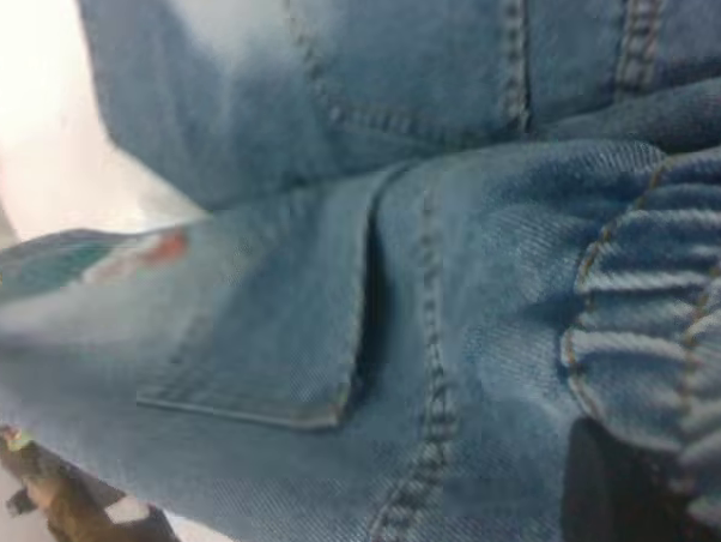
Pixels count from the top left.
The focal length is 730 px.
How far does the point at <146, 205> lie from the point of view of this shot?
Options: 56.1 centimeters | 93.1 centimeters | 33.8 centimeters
56.1 centimeters
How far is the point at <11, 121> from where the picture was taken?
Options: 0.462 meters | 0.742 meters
0.742 meters
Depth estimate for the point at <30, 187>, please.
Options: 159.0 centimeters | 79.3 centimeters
79.3 centimeters
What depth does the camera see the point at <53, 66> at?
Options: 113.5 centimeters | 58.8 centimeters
58.8 centimeters
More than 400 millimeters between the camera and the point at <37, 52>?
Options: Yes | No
Yes
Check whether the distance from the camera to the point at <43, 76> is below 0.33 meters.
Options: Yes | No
No
